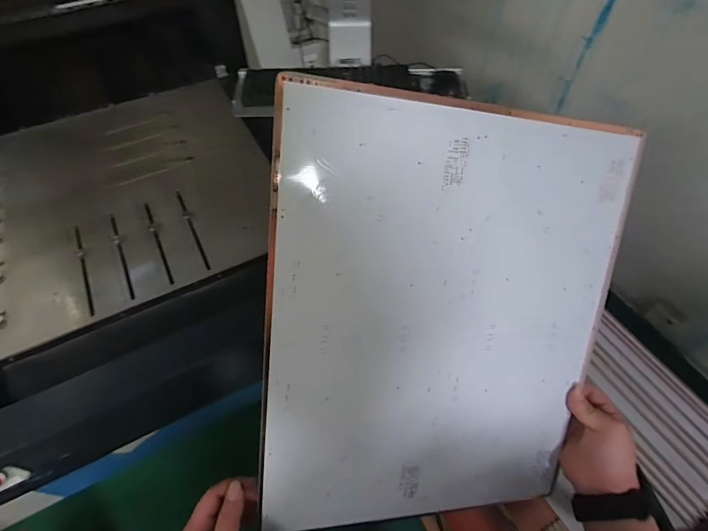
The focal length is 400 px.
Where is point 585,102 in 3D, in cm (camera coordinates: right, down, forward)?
(79.0, -55.3, 138.7)

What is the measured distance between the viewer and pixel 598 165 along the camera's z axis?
389 mm

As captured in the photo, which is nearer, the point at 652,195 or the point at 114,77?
the point at 652,195

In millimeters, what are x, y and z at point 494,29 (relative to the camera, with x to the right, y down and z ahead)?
(556, -929, 1615)

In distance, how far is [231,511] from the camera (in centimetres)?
37.0

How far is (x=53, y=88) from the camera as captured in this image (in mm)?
1366

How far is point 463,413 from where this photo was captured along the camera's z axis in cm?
41.5

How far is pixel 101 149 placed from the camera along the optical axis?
1092mm

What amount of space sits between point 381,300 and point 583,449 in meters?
0.29

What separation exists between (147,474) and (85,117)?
1114 millimetres

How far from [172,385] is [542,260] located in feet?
2.27

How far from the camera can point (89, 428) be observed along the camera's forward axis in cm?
72.7

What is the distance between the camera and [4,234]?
3.028ft

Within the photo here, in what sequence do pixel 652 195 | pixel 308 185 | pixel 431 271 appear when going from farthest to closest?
1. pixel 652 195
2. pixel 431 271
3. pixel 308 185

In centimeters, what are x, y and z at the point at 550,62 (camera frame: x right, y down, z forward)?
(69.3, -71.3, 143.8)

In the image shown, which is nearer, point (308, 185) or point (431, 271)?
point (308, 185)

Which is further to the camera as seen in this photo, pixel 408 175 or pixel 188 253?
pixel 188 253

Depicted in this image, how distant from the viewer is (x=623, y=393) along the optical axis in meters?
0.65

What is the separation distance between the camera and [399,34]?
201.5 centimetres

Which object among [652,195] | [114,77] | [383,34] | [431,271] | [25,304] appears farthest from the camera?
[383,34]

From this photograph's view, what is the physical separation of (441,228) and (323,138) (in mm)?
128

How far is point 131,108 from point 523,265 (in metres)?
1.26

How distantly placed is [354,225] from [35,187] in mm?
1060
